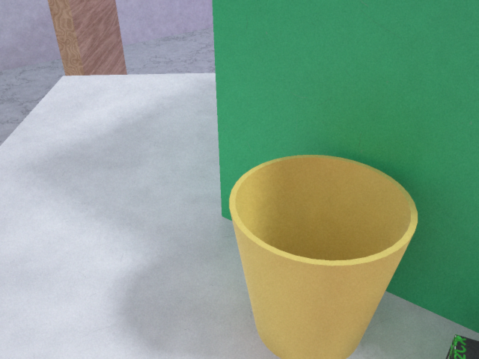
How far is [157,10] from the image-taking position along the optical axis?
3.94m

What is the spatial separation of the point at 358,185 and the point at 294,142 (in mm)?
50

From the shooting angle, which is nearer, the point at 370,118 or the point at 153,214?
the point at 370,118

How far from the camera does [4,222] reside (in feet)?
1.16

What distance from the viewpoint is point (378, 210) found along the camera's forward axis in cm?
24.3

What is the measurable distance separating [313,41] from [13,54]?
3703 mm

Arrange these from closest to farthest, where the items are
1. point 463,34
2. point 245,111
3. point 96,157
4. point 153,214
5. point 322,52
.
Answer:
point 463,34 < point 322,52 < point 245,111 < point 153,214 < point 96,157

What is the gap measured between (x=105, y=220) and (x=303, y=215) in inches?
6.62

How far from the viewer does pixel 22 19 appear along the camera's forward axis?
3.31 metres

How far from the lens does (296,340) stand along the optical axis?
227mm

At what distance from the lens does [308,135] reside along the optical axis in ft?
0.88

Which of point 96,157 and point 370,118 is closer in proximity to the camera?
point 370,118

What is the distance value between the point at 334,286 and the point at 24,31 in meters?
3.76

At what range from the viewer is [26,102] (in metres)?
2.87

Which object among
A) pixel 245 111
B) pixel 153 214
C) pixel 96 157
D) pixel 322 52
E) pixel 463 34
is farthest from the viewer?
pixel 96 157

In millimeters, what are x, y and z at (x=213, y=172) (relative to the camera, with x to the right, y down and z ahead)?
(-24, -7, 411)

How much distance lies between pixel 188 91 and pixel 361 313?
0.42 meters

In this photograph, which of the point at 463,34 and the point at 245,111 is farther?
the point at 245,111

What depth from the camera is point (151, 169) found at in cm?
41.7

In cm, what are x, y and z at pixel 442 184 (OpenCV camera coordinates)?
(10.6, 0.3, 23.1)

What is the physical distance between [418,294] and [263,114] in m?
0.15

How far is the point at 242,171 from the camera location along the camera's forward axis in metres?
0.32

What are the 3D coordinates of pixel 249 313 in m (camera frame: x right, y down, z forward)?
(0.006, 0.083, 0.273)
